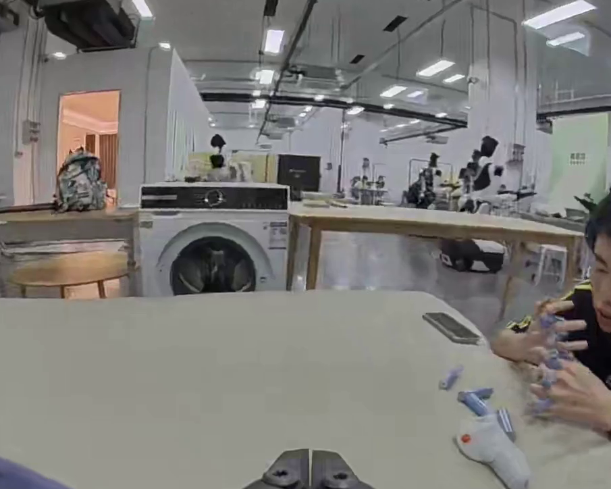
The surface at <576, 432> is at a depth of 41.9 centimetres.
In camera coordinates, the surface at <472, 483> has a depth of 35.2 centimetres.
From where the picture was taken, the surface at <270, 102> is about 795.4 centimetres away.
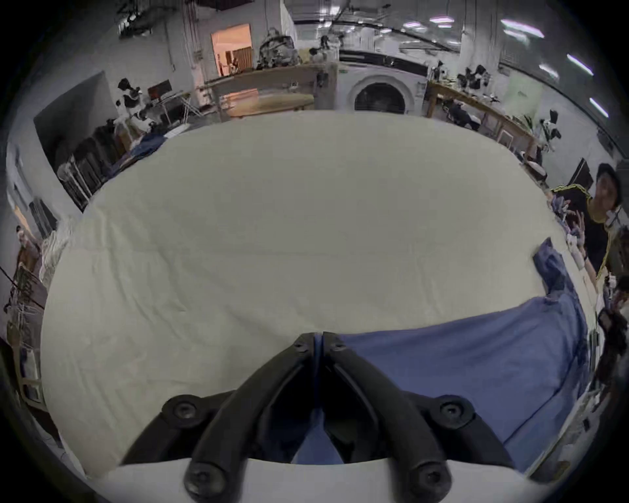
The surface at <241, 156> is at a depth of 36.0 centimetres.
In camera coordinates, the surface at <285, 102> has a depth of 110.5 centimetres.
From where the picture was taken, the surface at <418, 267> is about 21.1 centimetres away.
